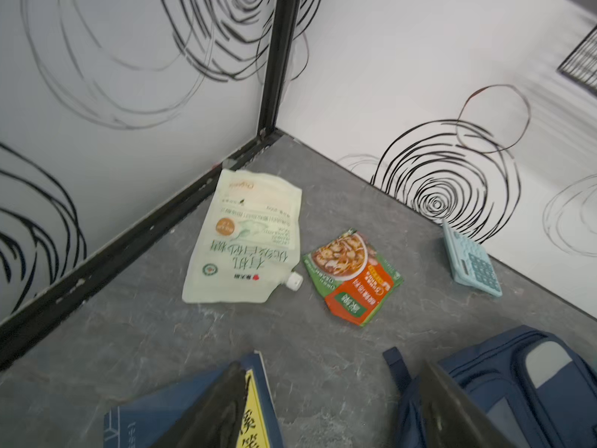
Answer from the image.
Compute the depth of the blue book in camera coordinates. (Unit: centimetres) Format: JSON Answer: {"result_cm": 21.1}
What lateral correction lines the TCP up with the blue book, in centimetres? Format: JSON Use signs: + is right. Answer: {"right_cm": -16.6}
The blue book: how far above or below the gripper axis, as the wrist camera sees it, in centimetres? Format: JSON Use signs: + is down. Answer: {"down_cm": 14.5}
